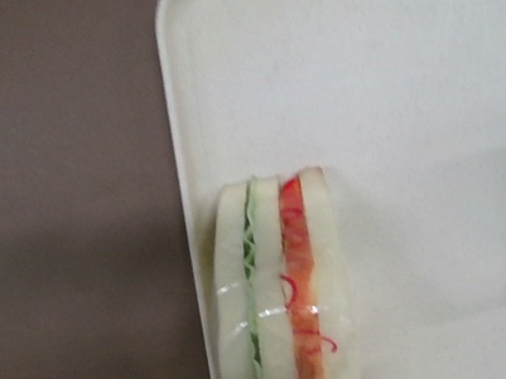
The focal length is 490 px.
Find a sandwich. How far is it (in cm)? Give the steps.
Position in the image: (283, 346)
Opposite edges: (217, 357), (356, 350)
Apparent size = sqrt((356 - 217)^2 + (357 - 350)^2) = 139 px
Physical size: about 4.9 cm
Distance = focal length * physical size / apparent size = 490 * 4.9 / 139 = 17.3 cm
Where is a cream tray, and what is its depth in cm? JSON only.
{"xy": [451, 93], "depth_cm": 22.9}
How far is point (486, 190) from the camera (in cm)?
23.8
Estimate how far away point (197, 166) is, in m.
0.228
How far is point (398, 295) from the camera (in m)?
0.244
